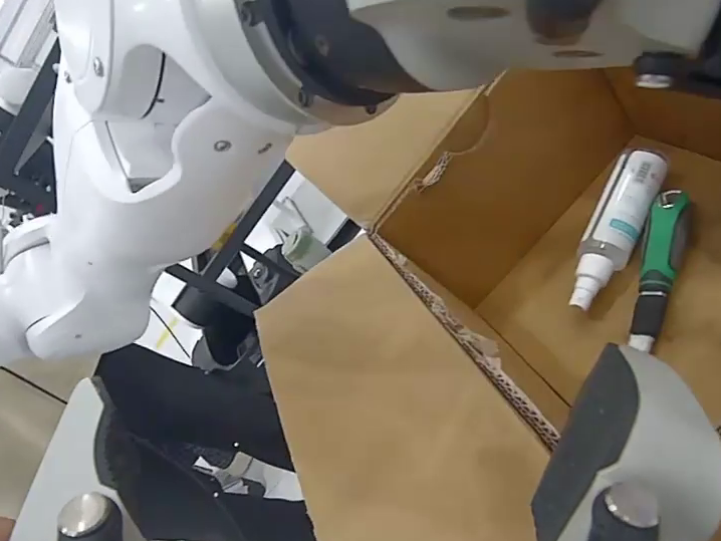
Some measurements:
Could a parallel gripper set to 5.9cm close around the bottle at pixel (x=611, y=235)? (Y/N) Y
